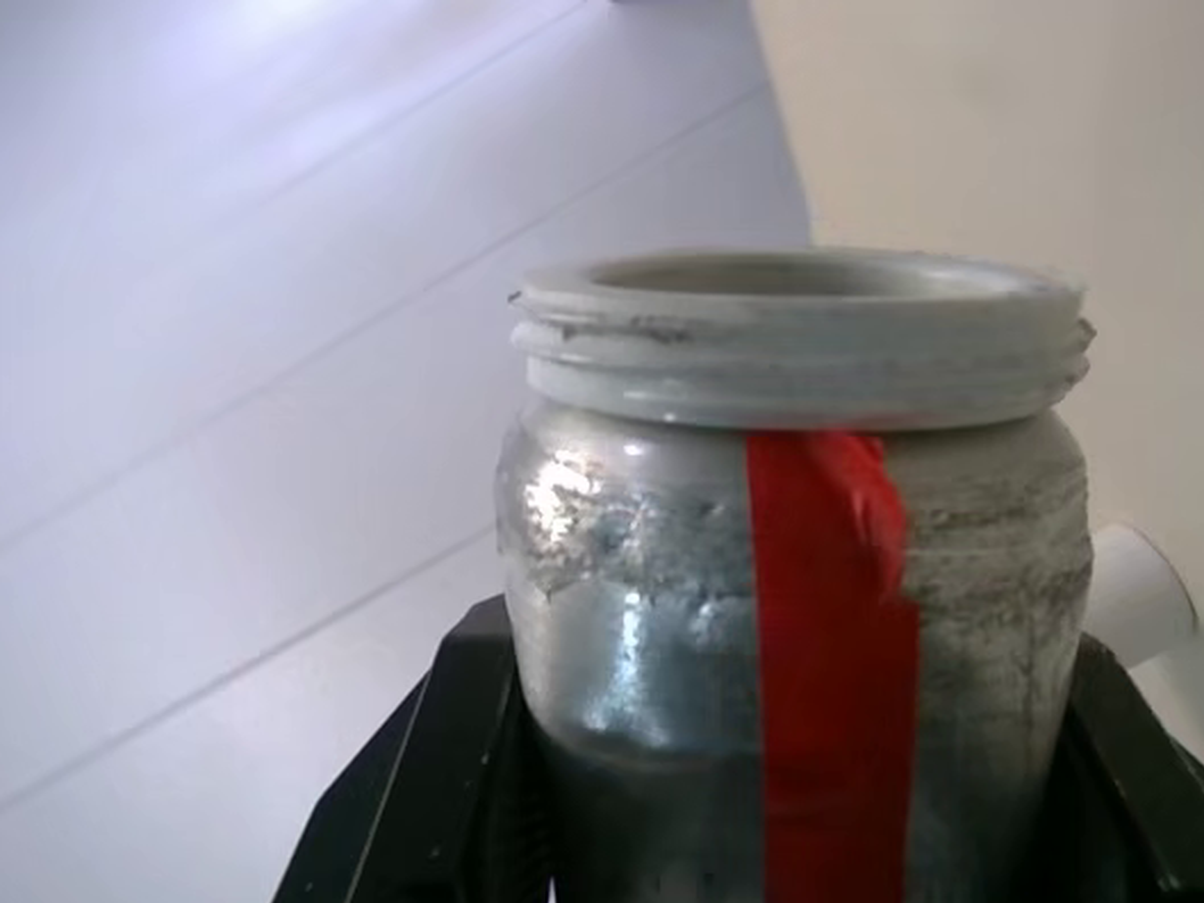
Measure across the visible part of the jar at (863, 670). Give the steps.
Physical span ≈ 4.0 cm
Edges: (520, 670), (1068, 670)
Span in the image = 1068 − 520 = 548 px
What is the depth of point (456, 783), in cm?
6.2
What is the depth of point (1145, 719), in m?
0.07
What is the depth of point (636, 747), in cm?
6.1
